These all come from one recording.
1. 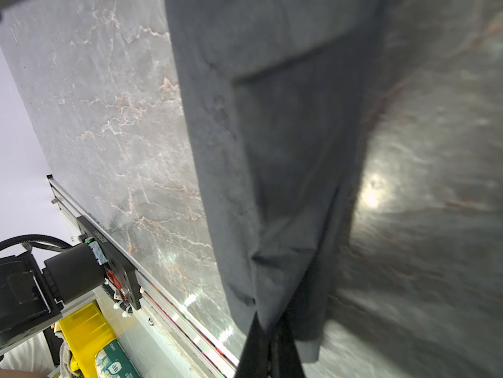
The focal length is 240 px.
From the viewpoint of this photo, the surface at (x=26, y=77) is 37.7 cm away.
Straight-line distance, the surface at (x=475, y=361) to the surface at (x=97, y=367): 76.8 cm.
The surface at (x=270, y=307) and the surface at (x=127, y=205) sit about 19.4 cm from each other.
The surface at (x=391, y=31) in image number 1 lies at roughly 5.2 cm from the camera.
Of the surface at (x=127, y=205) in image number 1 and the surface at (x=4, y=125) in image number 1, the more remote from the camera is the surface at (x=4, y=125) in image number 1.
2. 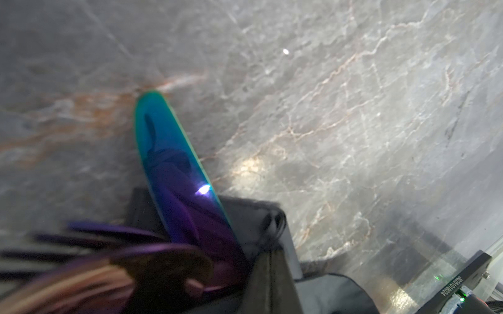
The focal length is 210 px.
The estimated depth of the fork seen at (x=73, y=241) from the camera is 6.4 cm.
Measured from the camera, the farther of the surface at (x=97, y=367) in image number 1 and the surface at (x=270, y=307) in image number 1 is the surface at (x=97, y=367) in image number 1.
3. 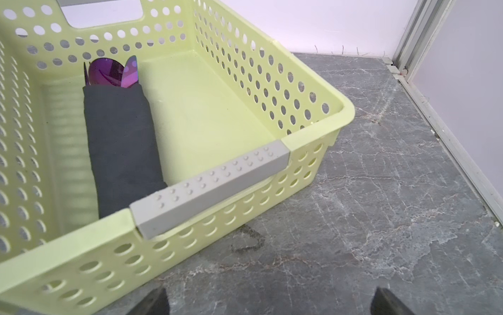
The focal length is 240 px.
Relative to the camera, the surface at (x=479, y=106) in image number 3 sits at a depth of 27.9 cm.
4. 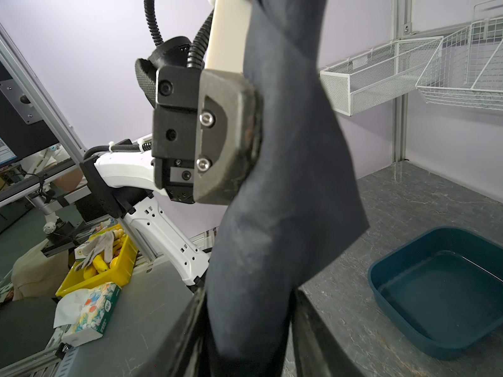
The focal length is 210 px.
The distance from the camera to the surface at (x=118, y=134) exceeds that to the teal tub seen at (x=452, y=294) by 19.1 cm.
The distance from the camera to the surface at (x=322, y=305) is 48.9 cm.
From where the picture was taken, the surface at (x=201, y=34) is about 13.9 cm away.
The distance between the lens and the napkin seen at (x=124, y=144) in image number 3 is 20.9 cm.
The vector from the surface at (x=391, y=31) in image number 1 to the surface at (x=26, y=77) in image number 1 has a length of 50.1 cm.
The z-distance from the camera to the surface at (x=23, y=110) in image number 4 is 60.8 cm.
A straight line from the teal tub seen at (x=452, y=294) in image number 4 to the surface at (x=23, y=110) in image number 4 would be 116.1 cm long.
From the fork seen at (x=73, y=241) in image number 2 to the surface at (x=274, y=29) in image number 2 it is 8.2 cm.
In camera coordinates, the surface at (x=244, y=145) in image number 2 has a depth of 7.3 cm.
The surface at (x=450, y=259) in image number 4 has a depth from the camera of 47.5 cm.
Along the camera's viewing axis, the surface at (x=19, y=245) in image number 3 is 13.3 cm out.
